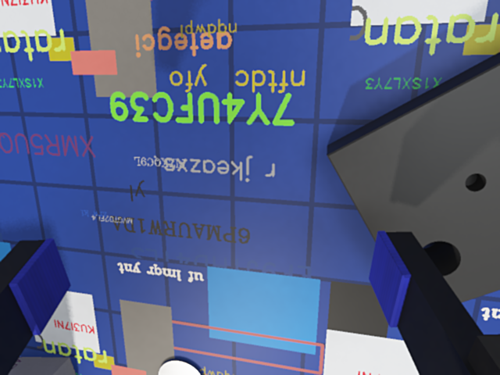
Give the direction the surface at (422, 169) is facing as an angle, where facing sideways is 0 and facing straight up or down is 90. ~90 deg.
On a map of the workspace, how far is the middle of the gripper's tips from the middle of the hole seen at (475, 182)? ~7.5 cm.
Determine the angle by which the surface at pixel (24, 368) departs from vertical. ~0 deg.
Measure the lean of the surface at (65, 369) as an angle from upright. ~0 deg.
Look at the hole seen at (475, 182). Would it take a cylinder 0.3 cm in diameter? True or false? True.
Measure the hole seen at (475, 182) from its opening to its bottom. ~0.7 cm.
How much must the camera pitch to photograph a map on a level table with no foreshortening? ~20 deg.
